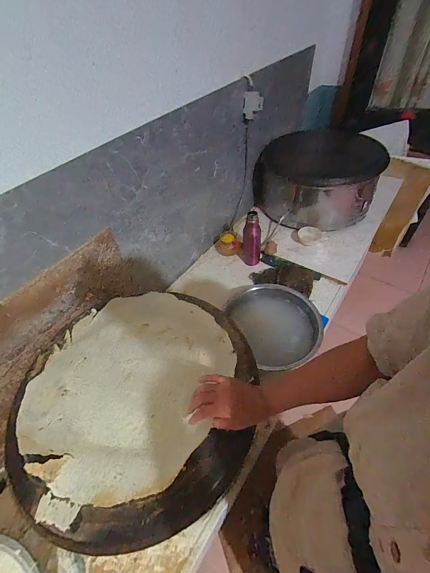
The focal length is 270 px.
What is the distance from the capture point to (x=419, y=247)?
6.017 feet

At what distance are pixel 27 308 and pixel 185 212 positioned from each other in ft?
2.20

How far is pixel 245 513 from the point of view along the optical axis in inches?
41.68

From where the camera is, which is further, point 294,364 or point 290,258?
point 290,258

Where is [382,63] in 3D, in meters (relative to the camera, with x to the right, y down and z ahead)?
(0.871, -1.161, 1.422)

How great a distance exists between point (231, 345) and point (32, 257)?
0.54 metres

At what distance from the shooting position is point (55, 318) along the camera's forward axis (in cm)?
80.0

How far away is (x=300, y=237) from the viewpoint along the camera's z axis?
1.27m

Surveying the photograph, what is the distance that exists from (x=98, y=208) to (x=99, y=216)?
24 mm

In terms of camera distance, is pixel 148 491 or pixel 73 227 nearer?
pixel 148 491

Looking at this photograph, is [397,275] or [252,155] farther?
[397,275]

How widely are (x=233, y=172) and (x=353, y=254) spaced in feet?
2.16

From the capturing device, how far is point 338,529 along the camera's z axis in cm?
33.5

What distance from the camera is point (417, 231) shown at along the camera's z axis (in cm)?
178.7

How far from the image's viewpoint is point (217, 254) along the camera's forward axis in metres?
1.30

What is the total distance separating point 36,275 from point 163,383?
0.44 metres

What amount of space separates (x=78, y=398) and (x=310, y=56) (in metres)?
1.68

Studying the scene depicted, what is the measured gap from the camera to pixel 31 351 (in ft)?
2.59

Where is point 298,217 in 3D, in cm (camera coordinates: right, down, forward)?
(39.8, -33.0, 130.8)

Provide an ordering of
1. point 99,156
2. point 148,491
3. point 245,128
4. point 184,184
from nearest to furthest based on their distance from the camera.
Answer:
point 148,491 < point 99,156 < point 184,184 < point 245,128

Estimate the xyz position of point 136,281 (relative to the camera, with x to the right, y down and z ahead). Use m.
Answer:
(-0.293, -0.018, 1.014)

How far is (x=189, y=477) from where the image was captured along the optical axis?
0.48 metres

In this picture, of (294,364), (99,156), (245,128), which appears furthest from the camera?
(245,128)
